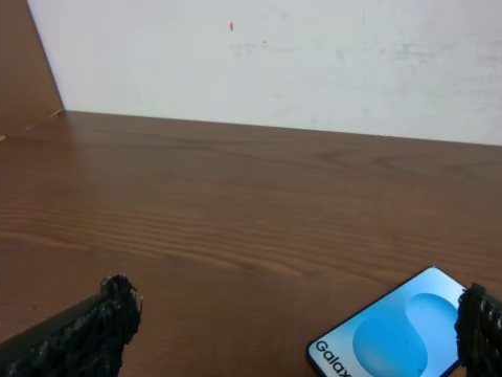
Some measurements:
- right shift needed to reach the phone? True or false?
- True
